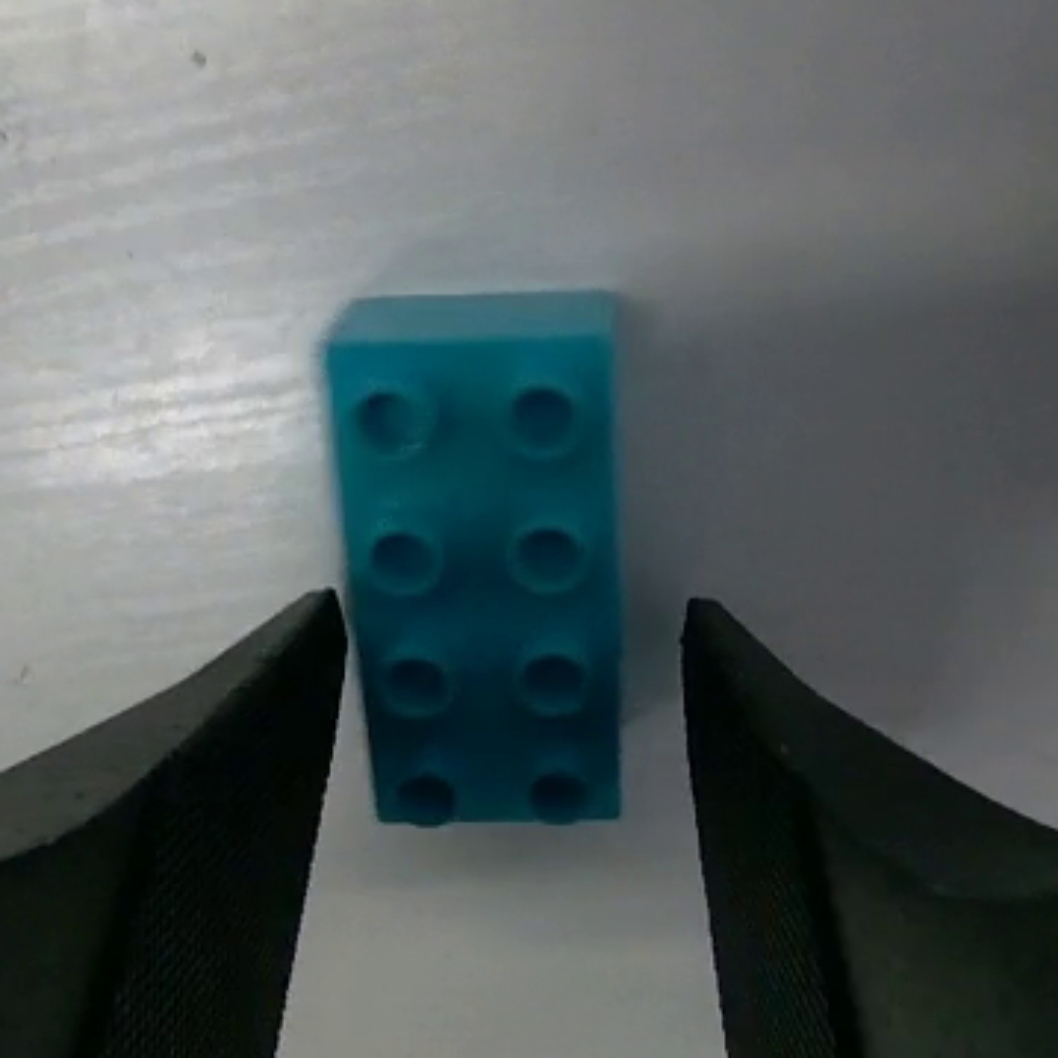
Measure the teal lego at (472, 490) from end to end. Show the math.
Real span: about 6.2 cm
Edge pixels: (469, 296), (479, 821)
Apparent span = sqrt((479 - 469)^2 + (821 - 296)^2) = 525 px
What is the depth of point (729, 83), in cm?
12.7
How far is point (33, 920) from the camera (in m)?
0.060
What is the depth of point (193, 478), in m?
0.148
